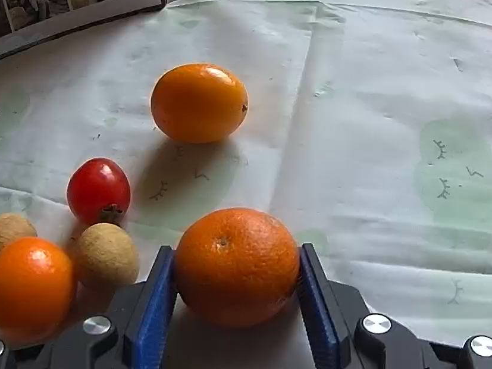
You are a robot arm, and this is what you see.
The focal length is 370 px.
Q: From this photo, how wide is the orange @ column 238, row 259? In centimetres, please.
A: I'd say 3.7 centimeters.
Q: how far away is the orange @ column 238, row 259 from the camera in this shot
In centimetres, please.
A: Depth: 10.1 centimeters.
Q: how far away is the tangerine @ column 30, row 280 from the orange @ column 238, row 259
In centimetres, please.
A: Around 7.2 centimeters.
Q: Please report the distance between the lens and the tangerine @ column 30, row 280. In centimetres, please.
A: It's roughly 10.6 centimeters from the lens.
